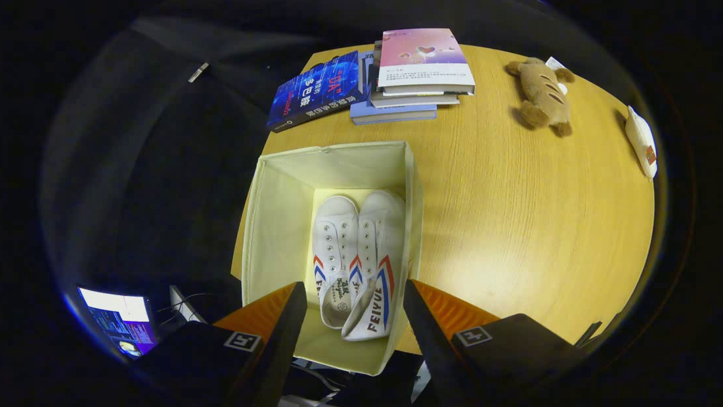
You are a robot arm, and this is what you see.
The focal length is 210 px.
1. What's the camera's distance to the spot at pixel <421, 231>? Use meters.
0.345 meters
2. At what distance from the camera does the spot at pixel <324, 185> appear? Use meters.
0.378 meters
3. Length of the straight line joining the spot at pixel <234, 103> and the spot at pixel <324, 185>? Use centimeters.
79.4 centimeters
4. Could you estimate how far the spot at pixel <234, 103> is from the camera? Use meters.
0.752 meters
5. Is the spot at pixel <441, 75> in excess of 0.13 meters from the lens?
yes
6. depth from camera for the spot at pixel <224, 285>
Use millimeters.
808 millimeters
